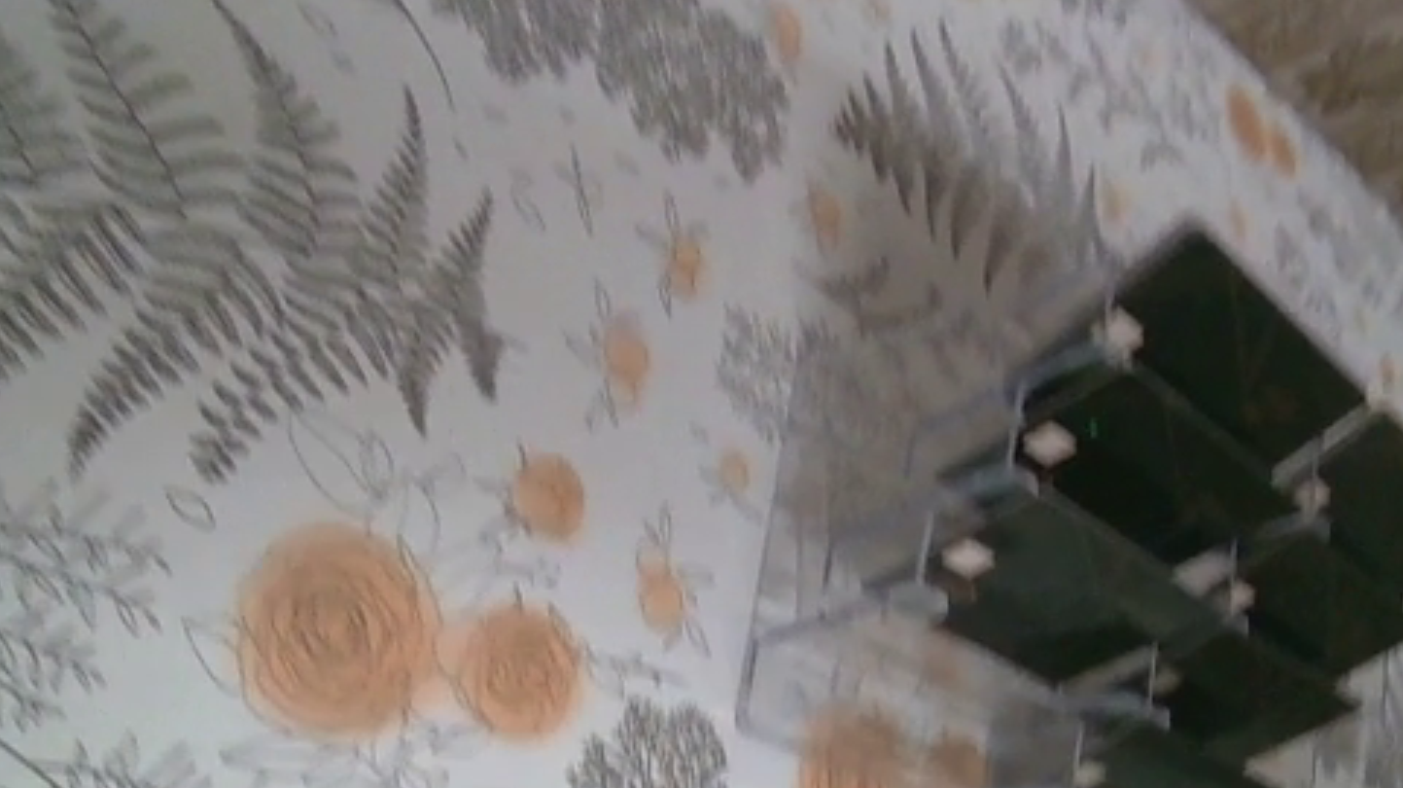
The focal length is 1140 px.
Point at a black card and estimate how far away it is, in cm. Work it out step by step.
Position in the image: (1223, 342)
Endpoints: (1188, 397), (1278, 306)
Apparent span = sqrt((1278 - 1188)^2 + (397 - 306)^2) = 128 px
Actual span ≈ 2.8 cm
Distance from the camera = focal length * actual span / apparent span = 1140 * 2.8 / 128 = 24.9 cm
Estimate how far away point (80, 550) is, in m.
0.19
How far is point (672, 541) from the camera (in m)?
0.28
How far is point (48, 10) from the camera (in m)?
0.21
